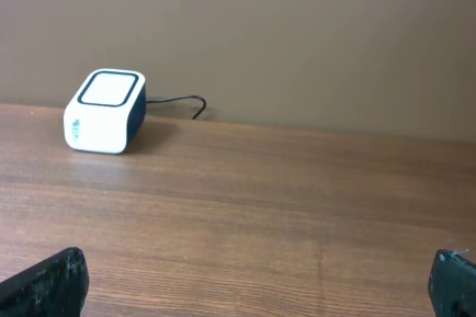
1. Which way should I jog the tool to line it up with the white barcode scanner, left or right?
left
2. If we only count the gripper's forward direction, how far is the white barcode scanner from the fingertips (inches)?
15.0
